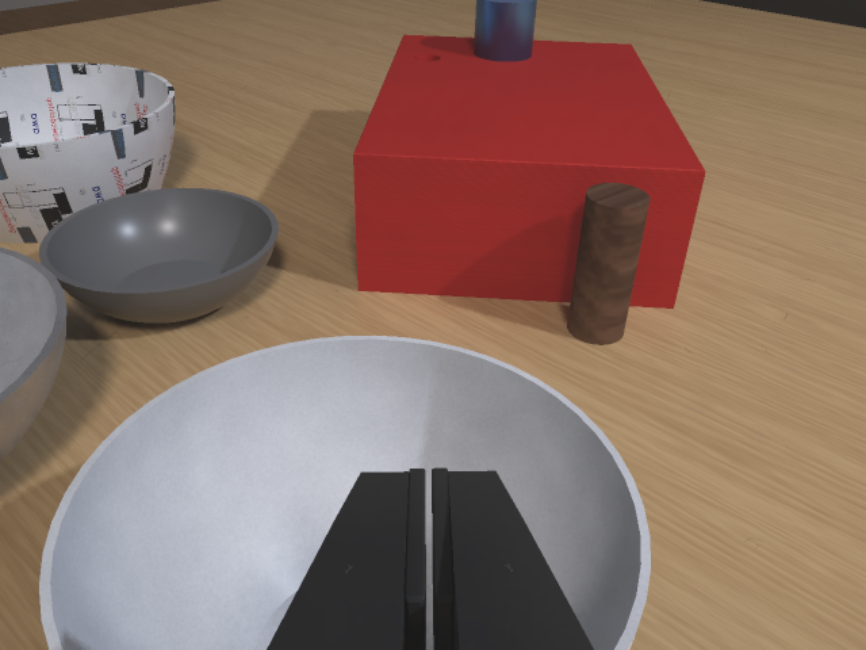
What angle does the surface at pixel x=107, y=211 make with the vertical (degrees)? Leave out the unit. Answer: 20
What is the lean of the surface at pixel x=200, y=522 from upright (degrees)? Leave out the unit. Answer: 35
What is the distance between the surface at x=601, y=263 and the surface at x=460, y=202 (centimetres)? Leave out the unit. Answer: 6.8
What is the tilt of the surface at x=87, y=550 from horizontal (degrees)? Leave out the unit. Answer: 80
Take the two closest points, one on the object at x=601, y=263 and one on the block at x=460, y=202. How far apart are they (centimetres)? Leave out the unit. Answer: 0.8
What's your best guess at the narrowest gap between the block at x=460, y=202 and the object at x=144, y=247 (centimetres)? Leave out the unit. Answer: 3.5
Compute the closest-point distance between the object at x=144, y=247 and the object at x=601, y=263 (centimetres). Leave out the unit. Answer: 13.1
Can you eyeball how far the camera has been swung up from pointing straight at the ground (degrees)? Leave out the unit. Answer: 56
